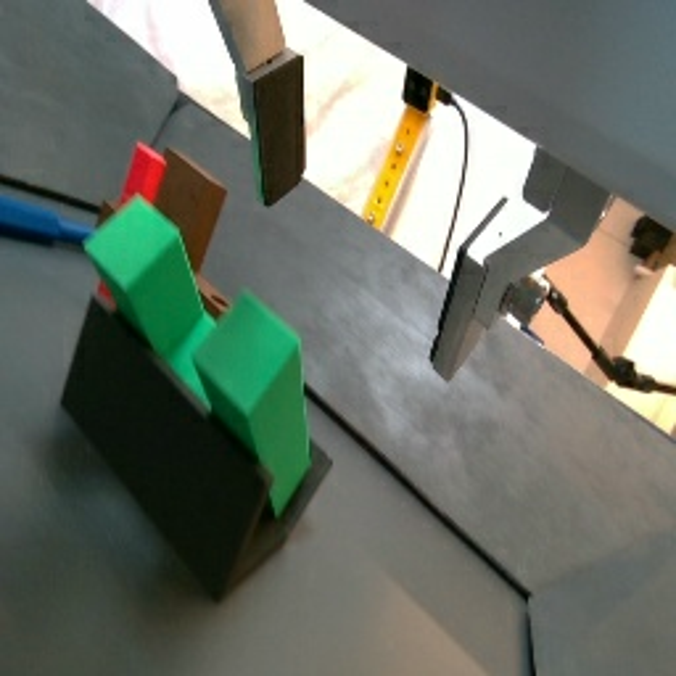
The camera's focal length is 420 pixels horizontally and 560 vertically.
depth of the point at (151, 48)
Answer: Roughly 695 mm from the viewpoint.
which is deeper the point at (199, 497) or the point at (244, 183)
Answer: The point at (244, 183) is further away.
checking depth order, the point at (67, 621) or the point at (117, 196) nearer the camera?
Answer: Going with the point at (67, 621).
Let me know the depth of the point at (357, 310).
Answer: The depth is 466 mm.
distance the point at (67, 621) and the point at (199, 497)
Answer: I get 56 mm.
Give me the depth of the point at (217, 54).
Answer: It's 668 mm away.
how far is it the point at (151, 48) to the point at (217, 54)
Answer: I'd say 125 mm.
